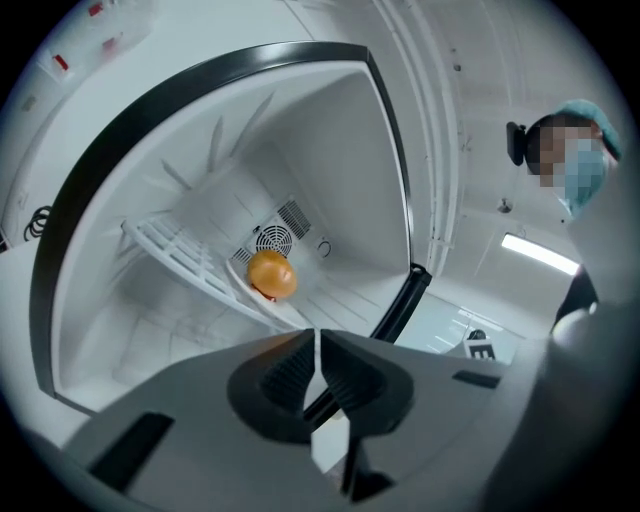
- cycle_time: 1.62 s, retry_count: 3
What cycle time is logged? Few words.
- 1.62 s
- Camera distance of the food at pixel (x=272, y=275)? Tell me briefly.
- I'd estimate 19.1 cm.
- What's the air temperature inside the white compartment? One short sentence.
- I can't tell the temperature inside it from a photo.
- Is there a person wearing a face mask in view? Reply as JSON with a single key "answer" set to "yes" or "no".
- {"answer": "yes"}
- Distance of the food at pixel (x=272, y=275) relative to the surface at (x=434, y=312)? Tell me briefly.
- ~264.4 cm
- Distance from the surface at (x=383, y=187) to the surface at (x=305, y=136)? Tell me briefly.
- roughly 14.0 cm
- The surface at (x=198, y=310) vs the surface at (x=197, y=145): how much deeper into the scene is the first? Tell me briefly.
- 17.1 cm behind.
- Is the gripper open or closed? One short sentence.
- The gripper is closed or very nearly closed, with its two jaw tips almost touching.
